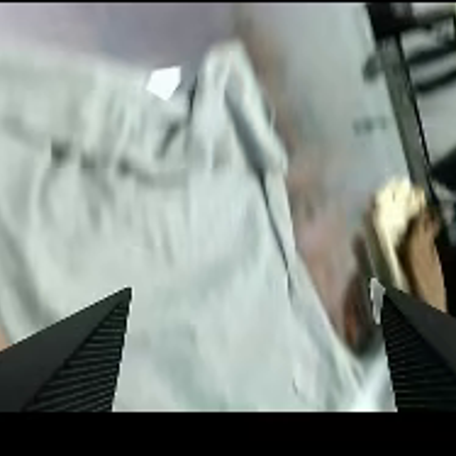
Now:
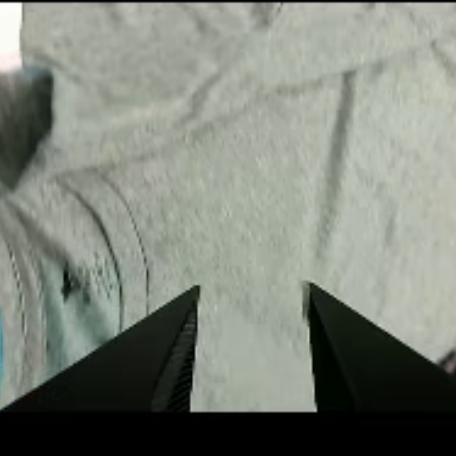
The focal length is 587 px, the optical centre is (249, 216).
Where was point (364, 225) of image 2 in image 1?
[160, 348]
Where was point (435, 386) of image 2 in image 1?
on the gripper
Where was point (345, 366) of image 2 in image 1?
on the gripper
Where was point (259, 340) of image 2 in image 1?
out of view
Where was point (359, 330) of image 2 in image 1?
on the gripper
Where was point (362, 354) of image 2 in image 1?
on the gripper
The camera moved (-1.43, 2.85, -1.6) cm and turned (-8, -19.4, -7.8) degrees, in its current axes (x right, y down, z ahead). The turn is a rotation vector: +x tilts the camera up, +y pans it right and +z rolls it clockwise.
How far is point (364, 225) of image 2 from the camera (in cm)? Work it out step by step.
Match in image 1: (160, 348)
Lens distortion: small
Corrected for the turn = (160, 348) rotated by (8, 19.4, 7.8) degrees = (349, 264)
Parallax in y = 264 − 225 = 39 px
Pixels from centre = 264 − 216 = 48 px
Depth = (focal length × move down − pixels from centre × move ahead) ÷ parallax = (587 × 2.85 − 48 × (-1.6)) ÷ 39 = (1672.95 − (-76.8)) ÷ 39 = 1749.75 ÷ 39 = 44.9 cm
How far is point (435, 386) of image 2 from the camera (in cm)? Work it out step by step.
Match in image 1: it moves with the camera, so can't triangulate
Depth ≈ 11.3 cm
